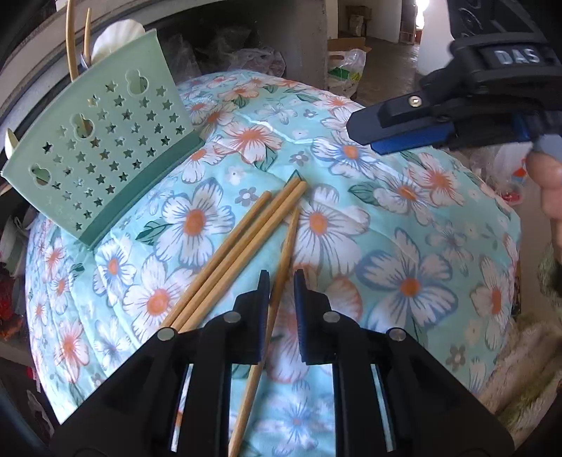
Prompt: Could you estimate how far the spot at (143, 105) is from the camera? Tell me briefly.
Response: It's roughly 13.9 cm from the lens.

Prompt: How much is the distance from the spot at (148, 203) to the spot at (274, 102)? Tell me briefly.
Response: roughly 19.2 cm

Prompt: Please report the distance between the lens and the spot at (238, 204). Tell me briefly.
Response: 15.8 cm or so.

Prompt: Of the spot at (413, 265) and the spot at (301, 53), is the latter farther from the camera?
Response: yes

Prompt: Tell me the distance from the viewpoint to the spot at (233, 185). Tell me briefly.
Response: Estimated at 16.7 cm.

